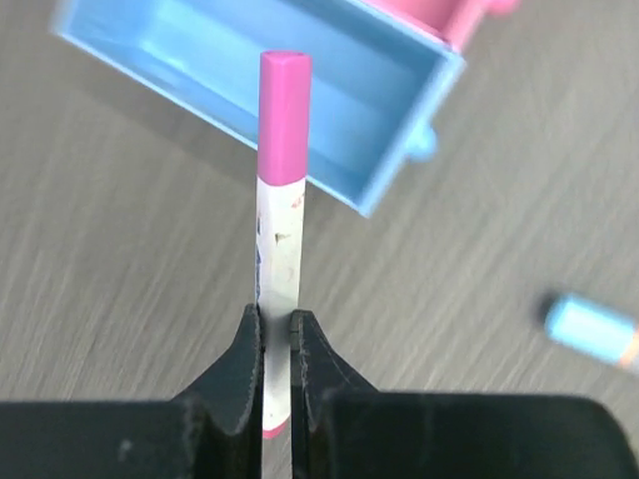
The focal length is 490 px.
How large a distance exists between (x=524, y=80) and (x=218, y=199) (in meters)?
0.183

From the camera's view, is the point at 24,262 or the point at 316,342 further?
the point at 24,262

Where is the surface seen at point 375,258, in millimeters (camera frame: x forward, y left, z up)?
(293, -33, -11)

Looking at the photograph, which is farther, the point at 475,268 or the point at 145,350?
the point at 145,350

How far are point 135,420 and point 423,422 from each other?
0.020 m

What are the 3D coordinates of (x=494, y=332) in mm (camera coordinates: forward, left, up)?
(291, -102, -54)

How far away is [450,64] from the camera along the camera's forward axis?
0.196m

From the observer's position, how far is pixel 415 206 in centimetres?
28.4

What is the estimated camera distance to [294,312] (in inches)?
5.38

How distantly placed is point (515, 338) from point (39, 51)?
0.338 metres

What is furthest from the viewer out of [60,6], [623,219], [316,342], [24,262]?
[24,262]

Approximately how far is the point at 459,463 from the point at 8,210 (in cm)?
36.6

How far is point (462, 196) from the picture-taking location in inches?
11.02

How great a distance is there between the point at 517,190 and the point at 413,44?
0.349 ft

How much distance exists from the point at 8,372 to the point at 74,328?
0.071 meters

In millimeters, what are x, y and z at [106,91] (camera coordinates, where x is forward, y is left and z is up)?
(297, 131, 91)

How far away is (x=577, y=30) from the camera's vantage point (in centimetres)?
25.8

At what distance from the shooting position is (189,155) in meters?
0.298

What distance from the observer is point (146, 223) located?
0.309 m

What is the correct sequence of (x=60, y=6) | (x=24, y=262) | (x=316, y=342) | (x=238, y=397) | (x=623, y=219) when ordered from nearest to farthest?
(x=238, y=397) < (x=316, y=342) < (x=623, y=219) < (x=60, y=6) < (x=24, y=262)

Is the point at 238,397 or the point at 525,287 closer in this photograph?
the point at 238,397

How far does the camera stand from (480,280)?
0.287 metres

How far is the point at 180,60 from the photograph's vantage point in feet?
0.937
